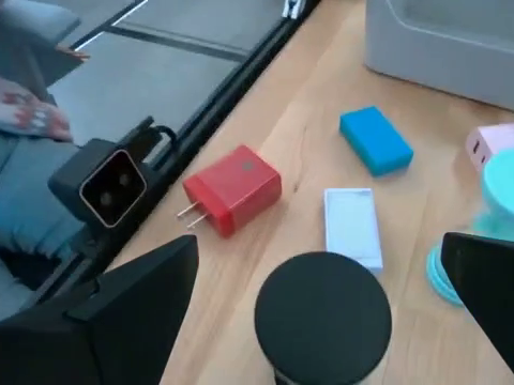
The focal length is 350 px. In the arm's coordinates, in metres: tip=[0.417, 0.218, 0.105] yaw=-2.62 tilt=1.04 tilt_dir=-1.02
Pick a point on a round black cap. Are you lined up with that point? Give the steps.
Round black cap: pixel (322, 310)
Where the gripper would land if lowered vertically: (323, 275)
Offset right in the picture ≈ 0.000 m
Offset up in the picture ≈ -0.013 m
Picture right, in the arm's axes = (cos(yaw), sin(yaw)) = (cos(-2.62), sin(-2.62)) = (-0.867, -0.498)
Picture up, in the arm's axes = (-sin(yaw), cos(yaw)) = (0.498, -0.867)
Move = offset right × picture right + offset up × picture up = 0.000 × (-0.867, -0.498) + (-0.013) × (0.498, -0.867) = (-0.006, 0.011) m
Goal = tip + move = (0.417, 0.218) + (-0.006, 0.011) = (0.411, 0.229) m
Distance to move = √((-0.006)² + 0.011²) = 0.013 m
Lined up (within 0.02 m)? 0.013 < 0.02, so yes
